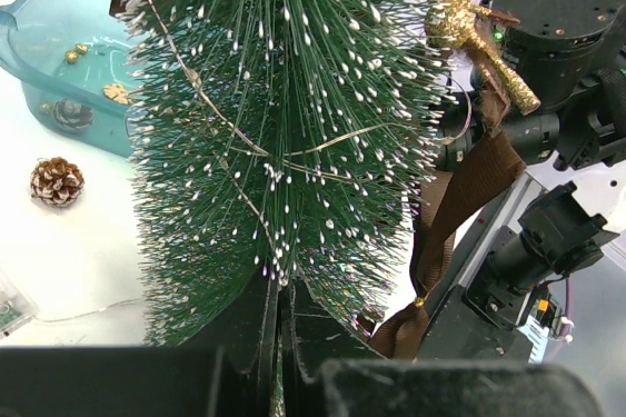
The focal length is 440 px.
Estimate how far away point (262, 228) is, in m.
0.136
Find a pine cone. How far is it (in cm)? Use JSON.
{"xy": [56, 178], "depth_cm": 37.8}
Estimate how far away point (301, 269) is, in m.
0.141
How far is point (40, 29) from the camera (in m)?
0.461
